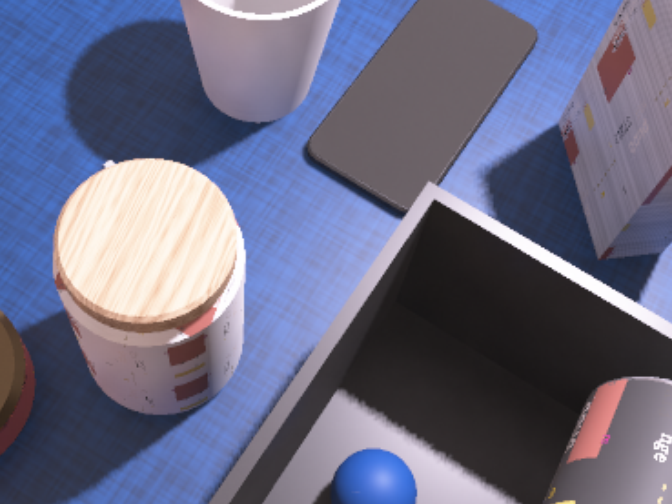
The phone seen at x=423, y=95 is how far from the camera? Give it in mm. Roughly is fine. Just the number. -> 585
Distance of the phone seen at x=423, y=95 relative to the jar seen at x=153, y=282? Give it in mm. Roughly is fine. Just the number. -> 244
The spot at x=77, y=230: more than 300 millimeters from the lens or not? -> Yes.
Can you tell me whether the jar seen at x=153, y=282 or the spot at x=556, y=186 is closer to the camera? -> jar seen at x=153, y=282
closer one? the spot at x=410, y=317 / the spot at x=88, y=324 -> spot at x=88, y=324
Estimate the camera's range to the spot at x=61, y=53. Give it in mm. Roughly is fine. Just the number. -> 585
